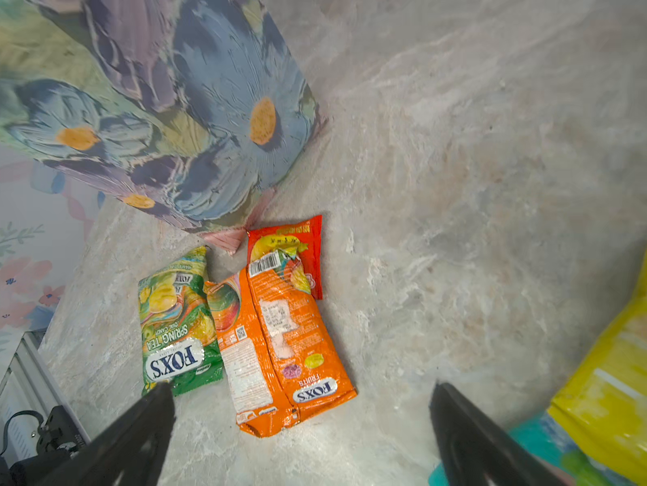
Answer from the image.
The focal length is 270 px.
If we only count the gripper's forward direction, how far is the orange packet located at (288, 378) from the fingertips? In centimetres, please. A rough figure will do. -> ~11 centimetres.
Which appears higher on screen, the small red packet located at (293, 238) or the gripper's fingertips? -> The small red packet located at (293, 238) is higher in the picture.
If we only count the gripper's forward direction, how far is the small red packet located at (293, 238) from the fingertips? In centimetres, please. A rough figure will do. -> ~21 centimetres.
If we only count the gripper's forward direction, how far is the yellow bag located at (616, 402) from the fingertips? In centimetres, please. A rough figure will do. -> ~3 centimetres.
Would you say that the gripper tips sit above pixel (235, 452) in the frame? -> Yes.
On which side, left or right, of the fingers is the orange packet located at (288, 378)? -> Left.
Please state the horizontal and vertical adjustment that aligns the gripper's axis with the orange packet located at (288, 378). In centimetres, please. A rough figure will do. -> Left by 1 centimetre; down by 13 centimetres.
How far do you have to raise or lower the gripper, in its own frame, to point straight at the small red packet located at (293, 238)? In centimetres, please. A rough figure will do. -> Down by 4 centimetres.
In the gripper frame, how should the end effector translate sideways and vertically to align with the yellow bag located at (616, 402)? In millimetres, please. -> Shift 172 millimetres right and 51 millimetres down.
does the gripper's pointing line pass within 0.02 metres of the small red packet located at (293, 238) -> No.
